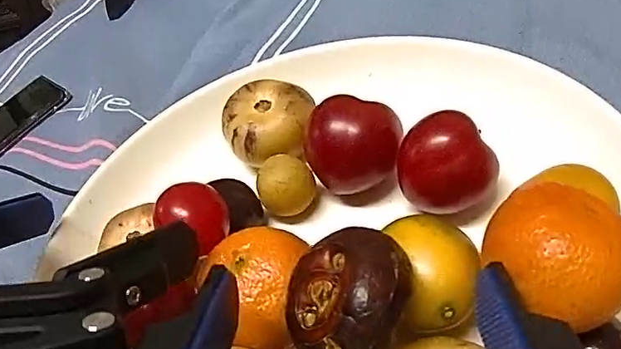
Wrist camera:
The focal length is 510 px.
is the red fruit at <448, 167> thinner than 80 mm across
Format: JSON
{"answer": true}
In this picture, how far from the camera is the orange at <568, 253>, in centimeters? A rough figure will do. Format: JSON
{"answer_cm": 12}
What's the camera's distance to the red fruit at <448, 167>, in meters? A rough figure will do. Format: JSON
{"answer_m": 0.18}
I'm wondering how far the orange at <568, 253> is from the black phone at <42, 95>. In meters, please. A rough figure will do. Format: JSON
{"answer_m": 0.41}
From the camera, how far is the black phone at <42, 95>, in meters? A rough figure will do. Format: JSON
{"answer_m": 0.37}
